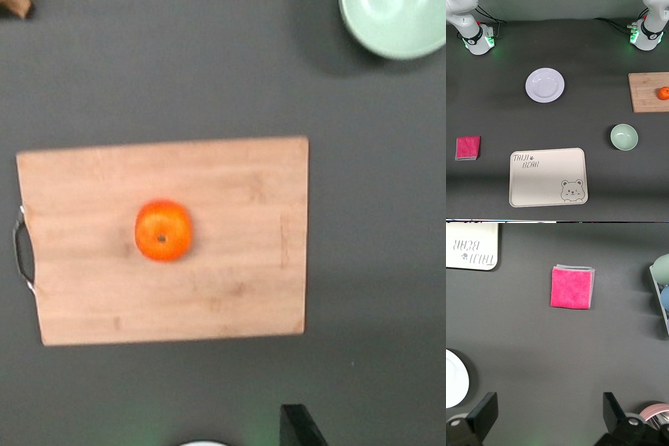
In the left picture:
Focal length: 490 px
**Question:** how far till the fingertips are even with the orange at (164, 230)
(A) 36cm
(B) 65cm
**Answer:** A

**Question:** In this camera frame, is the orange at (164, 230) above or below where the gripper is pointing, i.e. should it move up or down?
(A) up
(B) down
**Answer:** A

